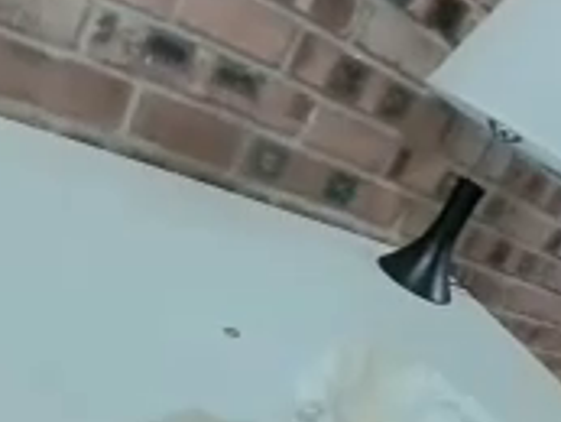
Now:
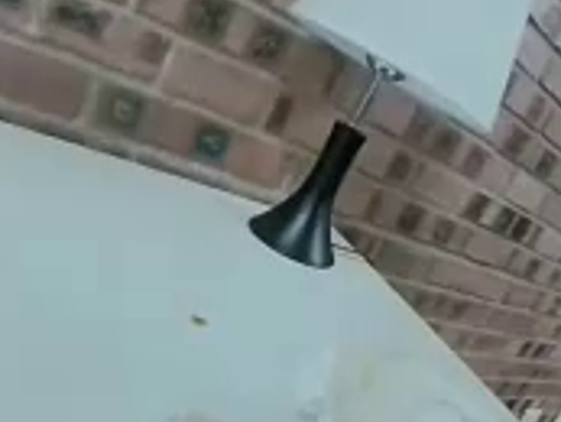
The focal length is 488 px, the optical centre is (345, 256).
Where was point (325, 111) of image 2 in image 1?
[437, 161]
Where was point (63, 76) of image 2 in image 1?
[220, 130]
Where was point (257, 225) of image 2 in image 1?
[387, 265]
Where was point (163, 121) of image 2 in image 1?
[302, 170]
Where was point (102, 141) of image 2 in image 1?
[249, 188]
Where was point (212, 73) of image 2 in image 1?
[346, 128]
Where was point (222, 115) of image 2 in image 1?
[351, 164]
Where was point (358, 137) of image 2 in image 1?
[477, 190]
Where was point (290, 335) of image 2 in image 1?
[447, 369]
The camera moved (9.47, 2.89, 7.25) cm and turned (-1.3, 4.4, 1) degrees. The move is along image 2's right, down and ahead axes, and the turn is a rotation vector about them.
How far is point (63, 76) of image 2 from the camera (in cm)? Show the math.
Match in image 1: (220, 130)
Lens distortion: too large to triangulate
Depth ~ 41.1 cm
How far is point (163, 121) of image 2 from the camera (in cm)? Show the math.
Match in image 1: (302, 170)
Lens distortion: too large to triangulate
Depth ~ 48.1 cm
